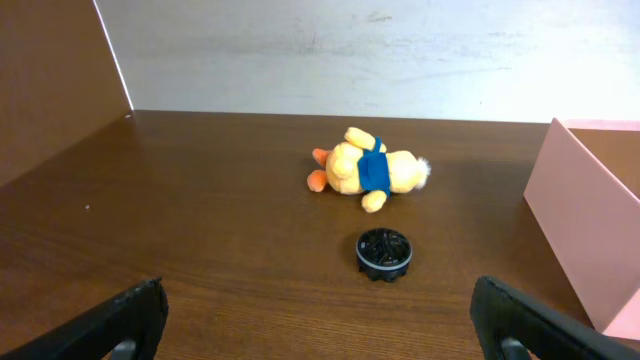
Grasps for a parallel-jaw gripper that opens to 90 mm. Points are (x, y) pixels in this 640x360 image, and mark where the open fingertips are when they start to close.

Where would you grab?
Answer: [[345, 254], [421, 264]]

